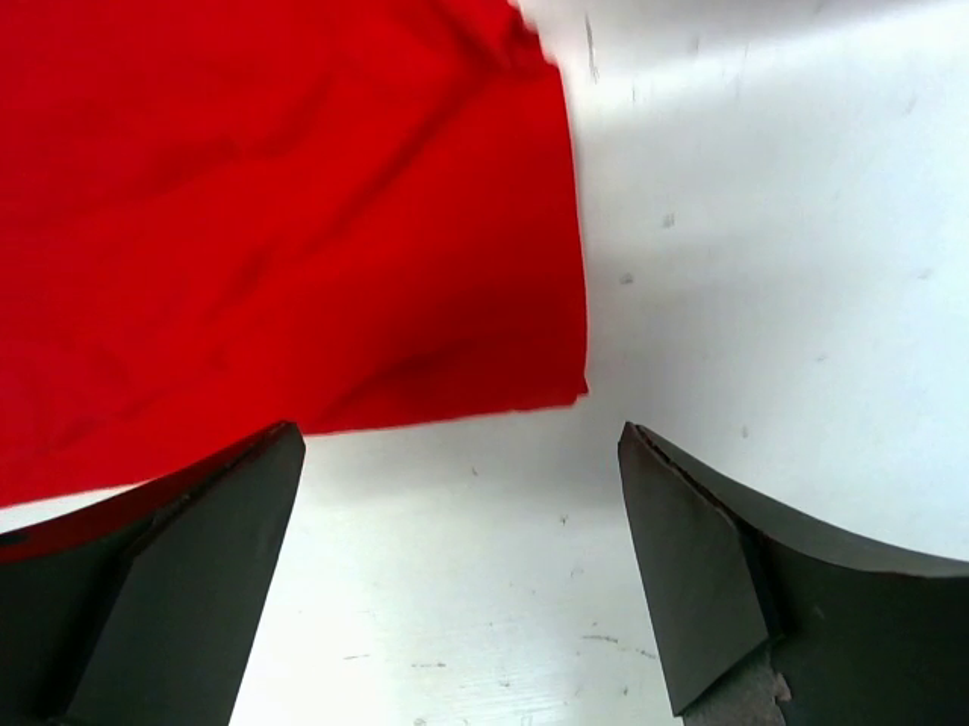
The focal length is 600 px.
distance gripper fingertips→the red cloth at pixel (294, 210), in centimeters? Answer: 9.4
